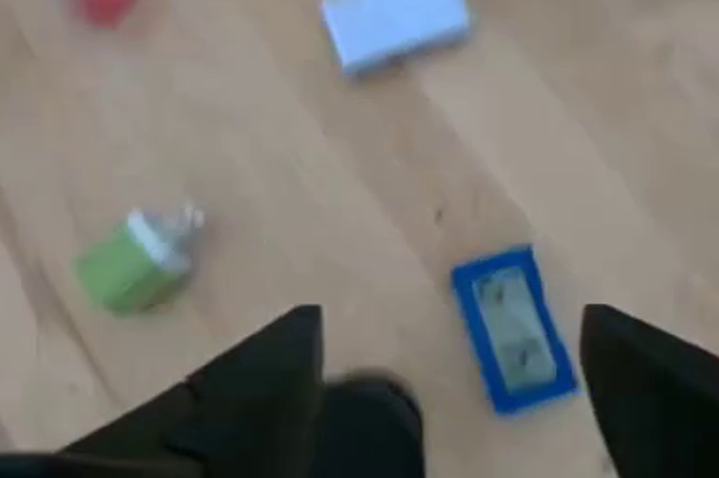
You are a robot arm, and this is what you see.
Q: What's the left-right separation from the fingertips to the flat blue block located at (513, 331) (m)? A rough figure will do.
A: 0.04 m right
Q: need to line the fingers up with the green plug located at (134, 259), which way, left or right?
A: Left
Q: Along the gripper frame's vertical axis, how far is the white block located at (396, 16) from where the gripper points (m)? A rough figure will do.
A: 0.04 m up
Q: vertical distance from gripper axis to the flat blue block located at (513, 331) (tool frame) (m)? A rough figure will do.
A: 0.07 m down
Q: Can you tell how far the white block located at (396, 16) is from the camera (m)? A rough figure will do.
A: 0.28 m
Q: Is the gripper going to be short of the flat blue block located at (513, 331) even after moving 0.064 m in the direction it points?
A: Yes
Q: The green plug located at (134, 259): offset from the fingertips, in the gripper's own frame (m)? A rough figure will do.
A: 0.11 m left, 0.04 m down and 0.13 m forward
